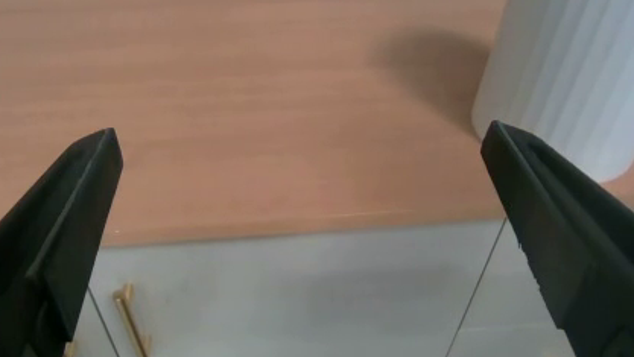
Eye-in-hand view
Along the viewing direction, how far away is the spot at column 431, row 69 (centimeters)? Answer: Approximately 62 centimeters.
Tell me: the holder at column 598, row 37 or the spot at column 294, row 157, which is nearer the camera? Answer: Closer: the holder at column 598, row 37
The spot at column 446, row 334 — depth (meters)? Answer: Somewhere near 0.63 meters.
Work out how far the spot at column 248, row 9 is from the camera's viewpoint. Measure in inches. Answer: 29 inches or so.
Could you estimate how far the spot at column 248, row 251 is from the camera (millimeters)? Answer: Approximately 444 millimeters.
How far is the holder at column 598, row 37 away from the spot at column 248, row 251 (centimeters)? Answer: About 33 centimeters.
